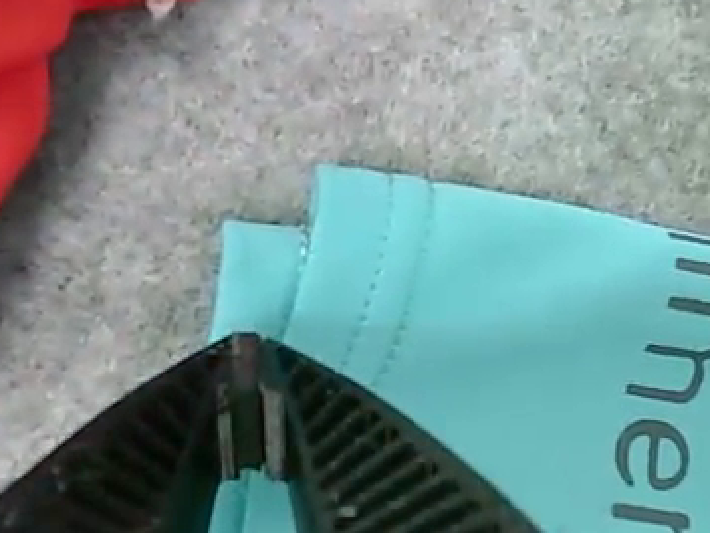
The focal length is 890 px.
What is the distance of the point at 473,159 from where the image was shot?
162 millimetres

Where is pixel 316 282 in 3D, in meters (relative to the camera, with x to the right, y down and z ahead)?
(-0.007, 0.003, 0.153)

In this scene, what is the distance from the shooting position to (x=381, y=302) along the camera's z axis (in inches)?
6.04

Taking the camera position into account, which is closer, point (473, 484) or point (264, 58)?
point (473, 484)

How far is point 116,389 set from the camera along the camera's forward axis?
6.10 inches

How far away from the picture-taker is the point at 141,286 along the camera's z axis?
0.512 feet

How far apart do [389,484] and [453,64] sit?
86mm

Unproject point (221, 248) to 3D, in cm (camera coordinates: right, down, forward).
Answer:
(-2.3, -0.3, 15.6)

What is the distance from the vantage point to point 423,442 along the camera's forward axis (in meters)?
0.110

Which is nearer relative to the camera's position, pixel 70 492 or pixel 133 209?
pixel 70 492

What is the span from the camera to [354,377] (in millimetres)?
154

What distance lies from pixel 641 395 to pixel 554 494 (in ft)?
0.077

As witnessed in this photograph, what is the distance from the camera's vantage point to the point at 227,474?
12.6cm

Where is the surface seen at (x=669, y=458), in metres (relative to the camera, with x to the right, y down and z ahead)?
(0.054, 0.033, 0.160)

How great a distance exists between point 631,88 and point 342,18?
5.4 centimetres

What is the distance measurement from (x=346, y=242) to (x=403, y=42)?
1.53 inches

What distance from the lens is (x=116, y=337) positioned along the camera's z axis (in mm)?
155

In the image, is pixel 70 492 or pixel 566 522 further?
pixel 566 522

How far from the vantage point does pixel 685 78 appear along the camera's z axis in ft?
0.542

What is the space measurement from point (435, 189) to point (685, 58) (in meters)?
0.053
